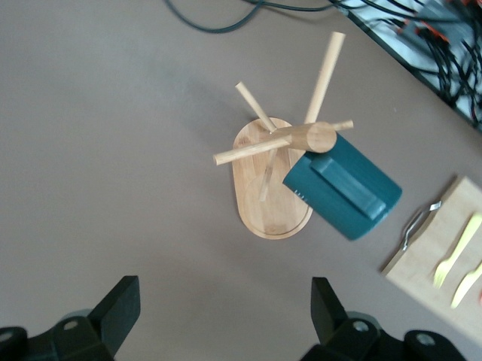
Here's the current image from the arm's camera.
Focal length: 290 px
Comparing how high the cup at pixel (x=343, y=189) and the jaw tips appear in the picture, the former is higher.
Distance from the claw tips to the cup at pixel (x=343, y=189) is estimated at 14.6cm.
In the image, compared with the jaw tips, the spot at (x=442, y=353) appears lower.
